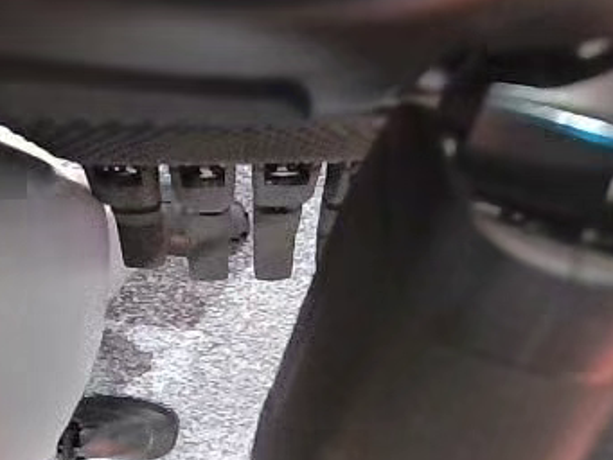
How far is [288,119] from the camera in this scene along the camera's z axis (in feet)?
0.215

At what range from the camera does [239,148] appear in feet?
0.247

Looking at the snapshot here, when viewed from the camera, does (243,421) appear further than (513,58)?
Yes

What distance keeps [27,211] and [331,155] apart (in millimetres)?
59

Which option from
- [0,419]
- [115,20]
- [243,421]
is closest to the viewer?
[115,20]

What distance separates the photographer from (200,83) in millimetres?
61

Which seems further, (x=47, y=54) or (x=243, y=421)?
(x=243, y=421)

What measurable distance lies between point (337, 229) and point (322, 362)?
0.059ft

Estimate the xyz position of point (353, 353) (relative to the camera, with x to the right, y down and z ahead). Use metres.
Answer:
(0.006, 0.016, 0.069)

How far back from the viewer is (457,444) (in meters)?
0.067

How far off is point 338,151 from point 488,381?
0.112 feet

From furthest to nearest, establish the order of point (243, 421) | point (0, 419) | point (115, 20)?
point (243, 421), point (0, 419), point (115, 20)

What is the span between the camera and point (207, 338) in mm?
583

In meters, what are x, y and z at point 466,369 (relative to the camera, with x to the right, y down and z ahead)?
(0.018, 0.016, 0.063)

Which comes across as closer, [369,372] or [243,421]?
[369,372]

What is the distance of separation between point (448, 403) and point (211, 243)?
0.119 m

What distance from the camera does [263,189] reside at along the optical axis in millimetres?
122

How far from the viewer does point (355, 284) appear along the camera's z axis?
6.8 centimetres

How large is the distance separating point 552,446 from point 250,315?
0.541m

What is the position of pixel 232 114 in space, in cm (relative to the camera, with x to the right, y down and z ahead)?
(-0.9, -1.3, 6.5)

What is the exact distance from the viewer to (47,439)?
107mm

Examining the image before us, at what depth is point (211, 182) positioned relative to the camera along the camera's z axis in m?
0.115

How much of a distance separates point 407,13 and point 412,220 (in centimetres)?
2.0
